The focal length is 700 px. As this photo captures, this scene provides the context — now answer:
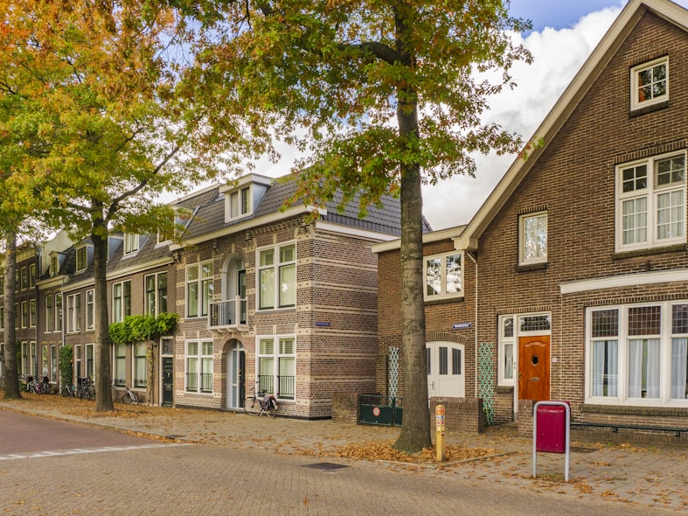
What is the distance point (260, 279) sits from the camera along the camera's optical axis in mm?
25469

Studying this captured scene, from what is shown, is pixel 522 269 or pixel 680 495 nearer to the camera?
pixel 680 495

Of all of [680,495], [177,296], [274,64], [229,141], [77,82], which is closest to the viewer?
[680,495]

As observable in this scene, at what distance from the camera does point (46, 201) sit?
2119cm

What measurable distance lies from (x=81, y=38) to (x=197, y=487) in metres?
18.2

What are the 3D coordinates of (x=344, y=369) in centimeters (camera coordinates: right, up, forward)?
(-1, -385, 2406)

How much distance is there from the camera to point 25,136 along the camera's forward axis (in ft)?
73.7

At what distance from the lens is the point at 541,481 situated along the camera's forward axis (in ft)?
35.8

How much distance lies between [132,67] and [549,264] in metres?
11.1

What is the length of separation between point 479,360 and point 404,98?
9032mm

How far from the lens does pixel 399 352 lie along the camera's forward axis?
22355 mm

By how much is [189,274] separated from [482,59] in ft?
60.8

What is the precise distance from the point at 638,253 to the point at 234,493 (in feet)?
35.3

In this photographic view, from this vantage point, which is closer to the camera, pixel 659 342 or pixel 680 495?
pixel 680 495

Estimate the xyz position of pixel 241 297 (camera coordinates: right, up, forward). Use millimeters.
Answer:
(-3938, -1530, 26635)

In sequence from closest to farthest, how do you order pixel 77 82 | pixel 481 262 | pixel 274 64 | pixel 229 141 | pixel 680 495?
pixel 680 495, pixel 274 64, pixel 229 141, pixel 481 262, pixel 77 82

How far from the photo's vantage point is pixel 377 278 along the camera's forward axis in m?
25.2

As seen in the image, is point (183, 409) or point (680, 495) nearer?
point (680, 495)

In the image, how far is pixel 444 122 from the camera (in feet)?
49.8

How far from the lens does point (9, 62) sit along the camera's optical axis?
23371 mm

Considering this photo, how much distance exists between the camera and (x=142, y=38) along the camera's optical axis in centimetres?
1389

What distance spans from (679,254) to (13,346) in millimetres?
29400

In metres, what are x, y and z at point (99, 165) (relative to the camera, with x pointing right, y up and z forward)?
(-7.90, 2.98, 22.15)
